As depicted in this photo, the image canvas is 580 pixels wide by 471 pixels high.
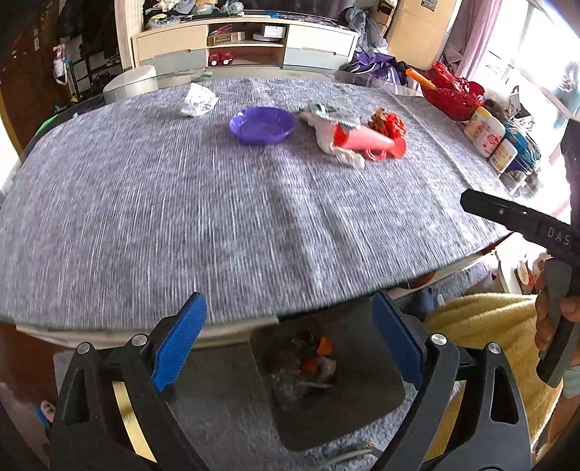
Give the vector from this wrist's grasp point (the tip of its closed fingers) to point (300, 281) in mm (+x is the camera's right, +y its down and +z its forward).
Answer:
(7, -2, 23)

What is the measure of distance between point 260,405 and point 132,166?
0.502 m

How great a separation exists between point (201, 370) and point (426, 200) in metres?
0.528

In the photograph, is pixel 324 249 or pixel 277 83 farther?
pixel 277 83

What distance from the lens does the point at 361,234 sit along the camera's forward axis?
18.3 centimetres

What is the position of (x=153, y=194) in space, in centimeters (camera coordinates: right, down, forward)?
(-12.5, -3.6, 17.5)

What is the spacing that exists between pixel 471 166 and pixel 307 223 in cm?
37.8

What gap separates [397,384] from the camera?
10.24 inches

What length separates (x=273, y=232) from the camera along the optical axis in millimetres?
171

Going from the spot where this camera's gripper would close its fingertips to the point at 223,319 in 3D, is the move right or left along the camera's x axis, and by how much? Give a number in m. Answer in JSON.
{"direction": "left", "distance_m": 0.043}

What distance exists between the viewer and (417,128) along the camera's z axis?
1.100 feet

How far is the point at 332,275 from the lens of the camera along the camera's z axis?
159 millimetres

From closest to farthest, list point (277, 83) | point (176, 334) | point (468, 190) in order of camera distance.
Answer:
1. point (176, 334)
2. point (468, 190)
3. point (277, 83)

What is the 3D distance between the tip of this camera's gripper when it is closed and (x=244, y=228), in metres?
0.065

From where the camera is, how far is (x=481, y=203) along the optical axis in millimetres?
118

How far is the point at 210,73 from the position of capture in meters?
0.369

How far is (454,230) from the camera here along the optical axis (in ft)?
0.679

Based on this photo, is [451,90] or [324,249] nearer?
[324,249]

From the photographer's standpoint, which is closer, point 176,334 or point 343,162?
point 176,334

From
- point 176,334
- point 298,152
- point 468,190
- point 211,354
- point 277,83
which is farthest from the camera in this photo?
point 211,354

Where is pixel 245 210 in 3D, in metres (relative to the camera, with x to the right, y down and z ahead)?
(-0.037, -0.019, 0.179)

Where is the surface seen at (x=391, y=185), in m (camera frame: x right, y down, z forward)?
(0.111, -0.053, 0.226)

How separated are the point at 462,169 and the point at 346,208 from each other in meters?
0.287

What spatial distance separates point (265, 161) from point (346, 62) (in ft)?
5.199

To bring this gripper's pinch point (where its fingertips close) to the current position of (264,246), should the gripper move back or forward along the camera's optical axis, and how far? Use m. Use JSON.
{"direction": "forward", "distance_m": 0.033}

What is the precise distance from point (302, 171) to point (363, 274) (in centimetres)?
11.4

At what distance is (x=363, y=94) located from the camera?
0.374 metres
